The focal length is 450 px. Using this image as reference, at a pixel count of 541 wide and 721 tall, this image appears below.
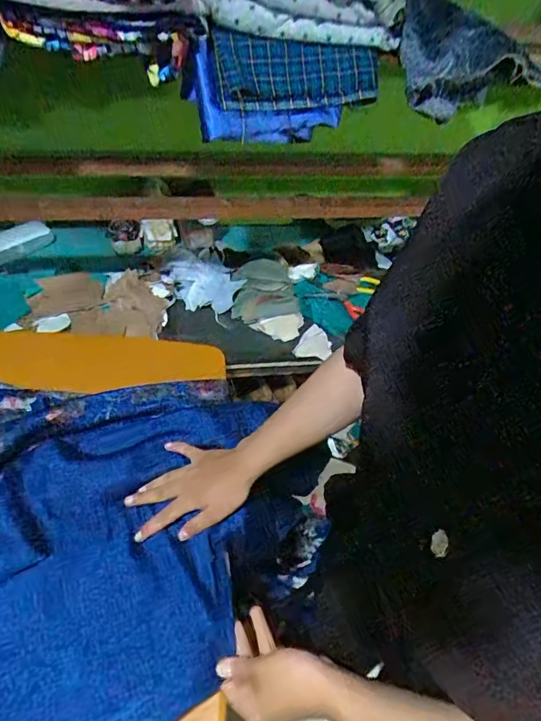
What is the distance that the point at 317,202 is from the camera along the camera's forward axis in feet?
2.54

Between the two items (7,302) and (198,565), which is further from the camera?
(7,302)

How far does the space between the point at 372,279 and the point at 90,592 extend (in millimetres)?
771

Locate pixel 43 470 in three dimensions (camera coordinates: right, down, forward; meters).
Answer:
(-0.267, 0.129, 0.533)

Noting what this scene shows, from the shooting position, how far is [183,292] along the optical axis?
944 mm

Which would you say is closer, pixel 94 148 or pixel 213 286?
pixel 94 148

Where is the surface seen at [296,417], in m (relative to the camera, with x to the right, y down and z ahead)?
(0.029, 0.065, 0.513)

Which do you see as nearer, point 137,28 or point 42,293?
point 137,28

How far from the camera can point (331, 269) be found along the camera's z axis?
988mm

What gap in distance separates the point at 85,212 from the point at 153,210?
104 millimetres

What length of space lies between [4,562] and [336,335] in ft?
2.12

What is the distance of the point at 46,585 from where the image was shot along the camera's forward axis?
1.623 feet

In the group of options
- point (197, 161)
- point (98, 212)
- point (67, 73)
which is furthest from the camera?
point (197, 161)

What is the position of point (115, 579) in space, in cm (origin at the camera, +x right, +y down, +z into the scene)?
(-17.3, 24.5, 50.9)

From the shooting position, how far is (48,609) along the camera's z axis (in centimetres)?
48.3

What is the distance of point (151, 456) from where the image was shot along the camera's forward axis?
573 millimetres

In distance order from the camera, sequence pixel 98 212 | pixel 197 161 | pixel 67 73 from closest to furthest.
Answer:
1. pixel 67 73
2. pixel 98 212
3. pixel 197 161

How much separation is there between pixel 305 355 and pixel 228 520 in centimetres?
41.1

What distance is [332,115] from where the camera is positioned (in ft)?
1.99

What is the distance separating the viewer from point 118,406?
24.20 inches

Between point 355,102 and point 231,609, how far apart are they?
2.025 ft

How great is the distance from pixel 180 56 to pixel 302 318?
0.51 m

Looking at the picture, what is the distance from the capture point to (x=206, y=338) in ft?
2.88
